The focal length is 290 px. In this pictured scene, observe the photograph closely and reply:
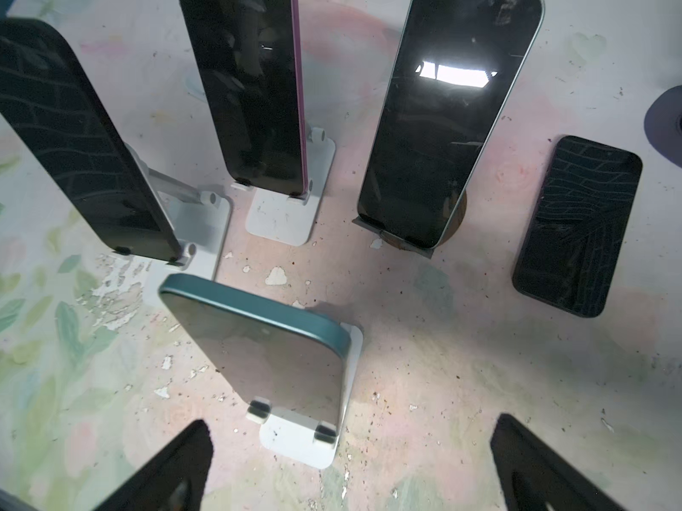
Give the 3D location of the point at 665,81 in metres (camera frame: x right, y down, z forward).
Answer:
(0.316, -0.158, 0.281)

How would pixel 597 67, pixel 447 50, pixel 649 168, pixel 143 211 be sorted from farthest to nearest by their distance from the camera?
pixel 597 67 > pixel 649 168 > pixel 143 211 > pixel 447 50

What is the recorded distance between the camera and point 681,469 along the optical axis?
8.22 inches

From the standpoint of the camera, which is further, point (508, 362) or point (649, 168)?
point (649, 168)

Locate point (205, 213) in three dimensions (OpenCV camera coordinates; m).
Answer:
(-0.138, -0.040, 0.296)

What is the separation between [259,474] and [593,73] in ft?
1.566

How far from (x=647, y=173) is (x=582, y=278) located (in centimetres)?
11.9

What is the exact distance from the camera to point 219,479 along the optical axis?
0.245 metres

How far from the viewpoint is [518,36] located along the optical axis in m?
0.159

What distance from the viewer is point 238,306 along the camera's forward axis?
0.095 metres

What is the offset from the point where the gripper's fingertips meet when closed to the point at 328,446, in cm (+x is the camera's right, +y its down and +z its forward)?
(-1.2, 9.6, 14.2)

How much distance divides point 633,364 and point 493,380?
111mm

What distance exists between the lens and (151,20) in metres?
0.384

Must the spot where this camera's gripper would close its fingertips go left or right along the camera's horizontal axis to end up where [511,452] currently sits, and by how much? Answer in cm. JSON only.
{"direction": "right", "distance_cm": 4.7}

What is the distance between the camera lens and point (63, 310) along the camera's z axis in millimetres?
301

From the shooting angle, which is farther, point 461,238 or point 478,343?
point 461,238

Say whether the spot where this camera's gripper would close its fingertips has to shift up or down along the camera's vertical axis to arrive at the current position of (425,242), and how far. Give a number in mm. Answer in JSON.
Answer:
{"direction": "up", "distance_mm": 63}

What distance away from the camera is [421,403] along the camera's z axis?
0.788 feet

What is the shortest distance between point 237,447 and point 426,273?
0.731 ft

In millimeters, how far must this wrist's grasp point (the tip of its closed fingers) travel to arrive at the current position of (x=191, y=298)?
66

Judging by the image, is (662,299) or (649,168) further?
(649,168)

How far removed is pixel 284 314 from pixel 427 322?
0.192m

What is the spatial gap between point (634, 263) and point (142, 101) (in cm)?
53.5

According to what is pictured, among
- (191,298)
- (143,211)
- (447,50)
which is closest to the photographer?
(191,298)

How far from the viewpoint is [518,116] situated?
291mm

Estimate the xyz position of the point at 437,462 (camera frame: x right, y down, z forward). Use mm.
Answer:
(79, 157, 229)

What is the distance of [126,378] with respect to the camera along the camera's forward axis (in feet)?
0.906
